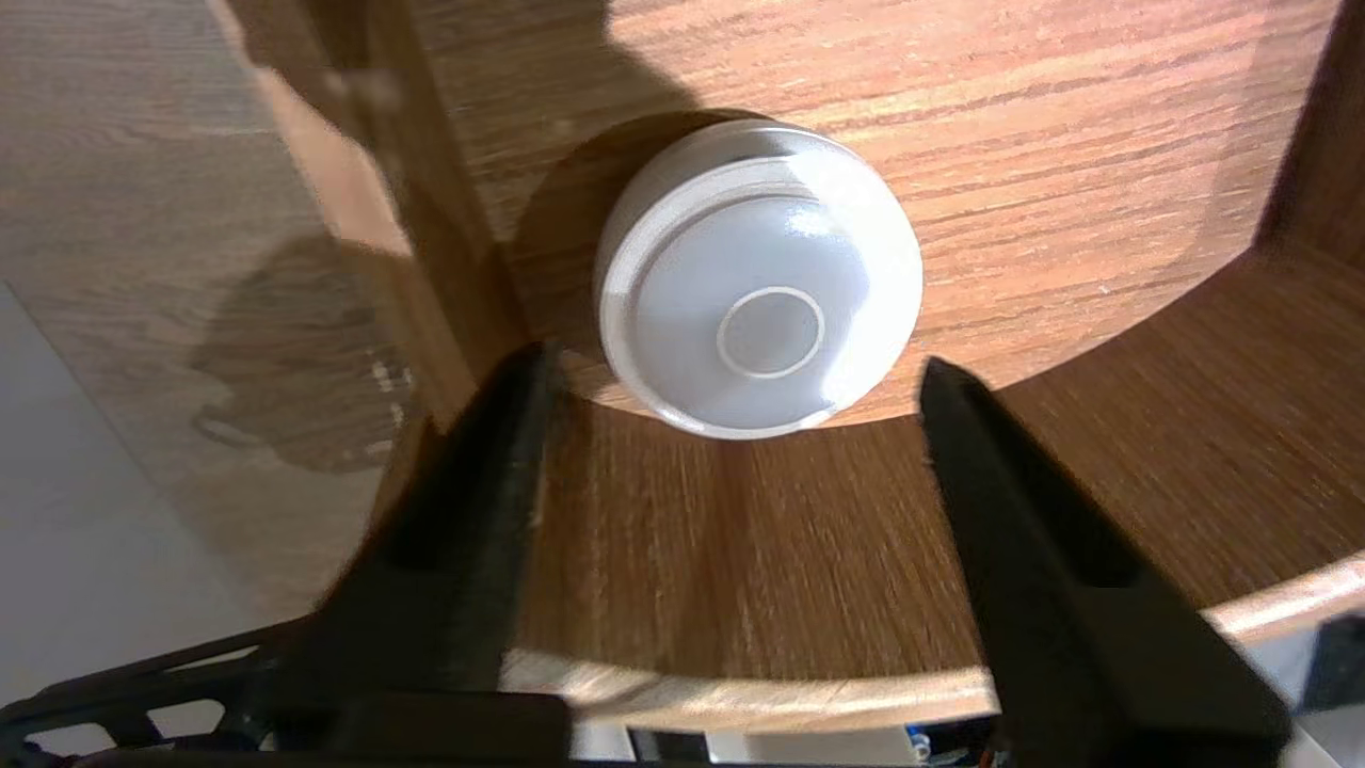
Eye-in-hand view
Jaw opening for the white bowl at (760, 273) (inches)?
about 3.0 in
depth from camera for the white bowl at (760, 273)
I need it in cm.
about 15.9 cm
